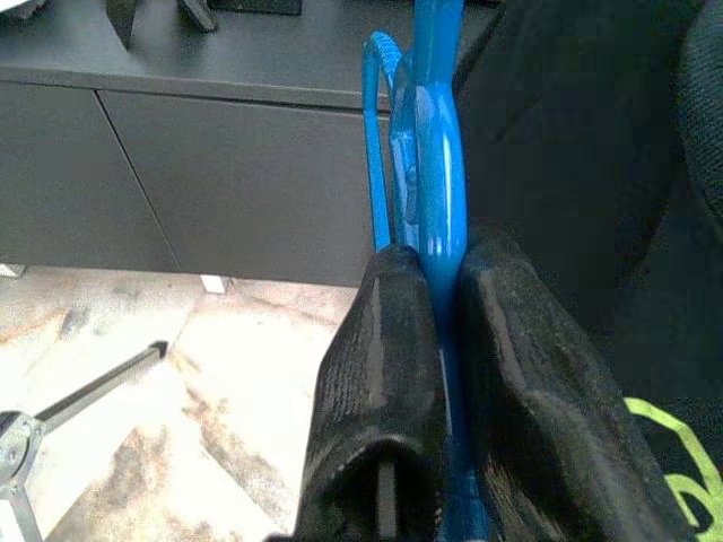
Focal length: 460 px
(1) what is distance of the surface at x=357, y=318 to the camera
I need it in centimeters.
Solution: Maybe 6.7 cm.
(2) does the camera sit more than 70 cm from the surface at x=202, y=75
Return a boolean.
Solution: false
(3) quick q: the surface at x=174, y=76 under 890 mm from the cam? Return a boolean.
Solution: true
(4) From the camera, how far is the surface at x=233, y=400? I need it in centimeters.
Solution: Depth: 83.5 cm.
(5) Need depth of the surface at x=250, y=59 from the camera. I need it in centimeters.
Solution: Approximately 42.8 cm.
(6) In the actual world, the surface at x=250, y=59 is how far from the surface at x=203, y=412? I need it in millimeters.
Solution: 625 mm
